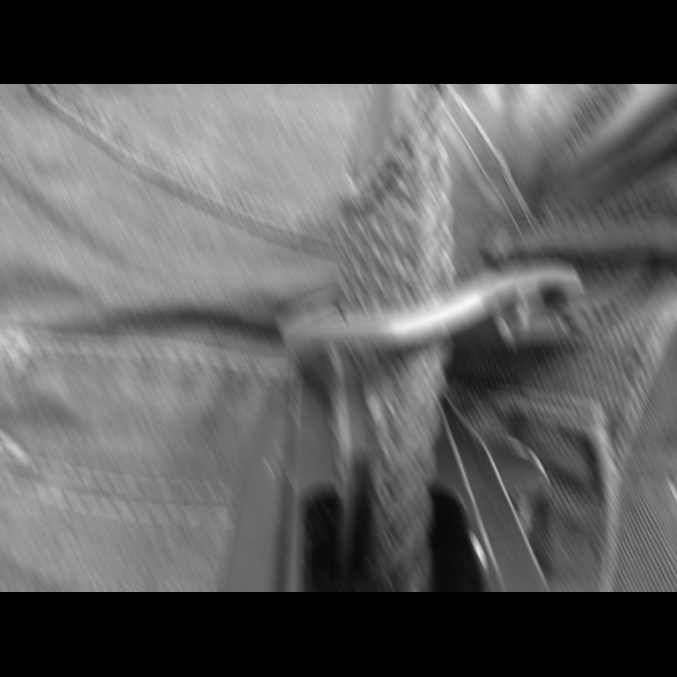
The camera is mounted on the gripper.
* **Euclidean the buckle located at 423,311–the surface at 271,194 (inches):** 4
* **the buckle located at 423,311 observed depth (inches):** 2
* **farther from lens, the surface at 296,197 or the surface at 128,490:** surface at 296,197
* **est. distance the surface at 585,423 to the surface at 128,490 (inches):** 4
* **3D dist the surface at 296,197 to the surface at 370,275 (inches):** 3
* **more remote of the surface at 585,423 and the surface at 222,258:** surface at 222,258
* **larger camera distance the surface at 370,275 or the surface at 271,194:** surface at 271,194
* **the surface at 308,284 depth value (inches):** 4
